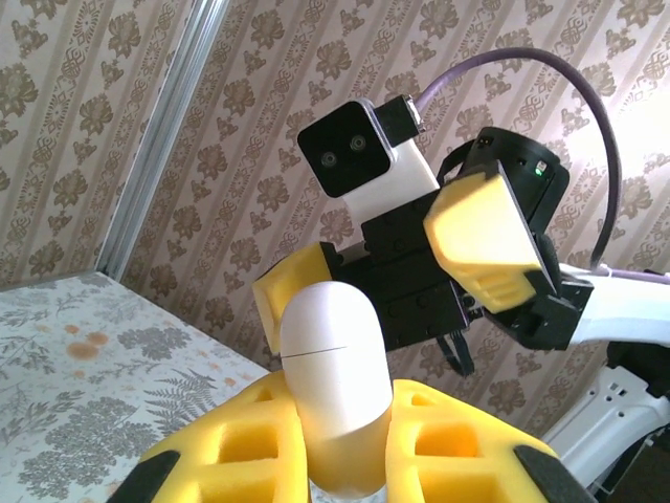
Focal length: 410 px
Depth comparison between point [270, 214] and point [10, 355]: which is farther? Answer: point [270, 214]
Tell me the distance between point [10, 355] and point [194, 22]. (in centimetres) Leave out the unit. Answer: 63.0
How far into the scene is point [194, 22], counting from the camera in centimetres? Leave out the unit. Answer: 75.8
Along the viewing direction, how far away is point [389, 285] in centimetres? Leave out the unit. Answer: 21.1
